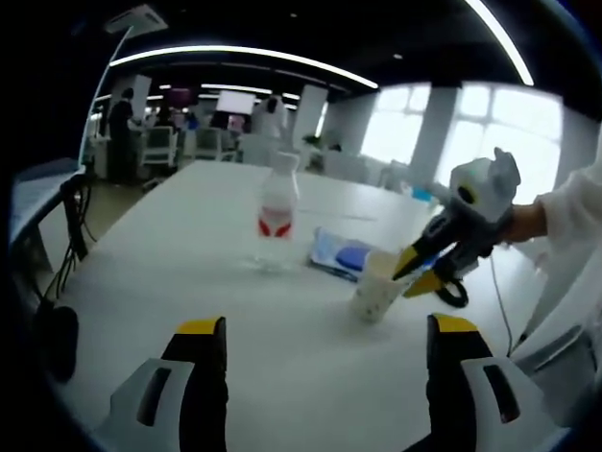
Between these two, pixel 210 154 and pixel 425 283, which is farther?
pixel 210 154

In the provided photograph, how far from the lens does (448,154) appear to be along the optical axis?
2183mm

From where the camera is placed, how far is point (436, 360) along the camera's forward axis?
2.48 inches

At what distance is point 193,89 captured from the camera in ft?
8.067

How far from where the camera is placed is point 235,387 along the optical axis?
14.0 cm

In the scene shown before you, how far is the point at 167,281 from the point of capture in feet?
0.772

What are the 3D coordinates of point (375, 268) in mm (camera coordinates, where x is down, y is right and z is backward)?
(57, 101, -259)

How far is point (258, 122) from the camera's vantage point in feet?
8.085

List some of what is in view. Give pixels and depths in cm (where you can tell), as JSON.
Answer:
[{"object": "black cable", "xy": [453, 294]}, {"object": "cup", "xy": [376, 292], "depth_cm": 22.9}, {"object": "blue-and-white packet", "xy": [338, 255], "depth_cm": 37.3}, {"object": "clear water bottle", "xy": [276, 212]}]

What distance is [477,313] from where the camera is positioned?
27.9 cm

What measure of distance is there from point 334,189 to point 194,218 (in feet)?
2.147

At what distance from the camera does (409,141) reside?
293.5 centimetres

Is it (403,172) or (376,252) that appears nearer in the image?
(376,252)

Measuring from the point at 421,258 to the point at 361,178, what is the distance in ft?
5.700

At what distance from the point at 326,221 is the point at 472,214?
1.319 ft

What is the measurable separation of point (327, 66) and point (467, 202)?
4.664 metres

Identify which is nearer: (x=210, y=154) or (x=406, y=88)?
(x=210, y=154)

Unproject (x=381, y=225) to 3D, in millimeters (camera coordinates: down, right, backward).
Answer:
(-4, 261, -626)
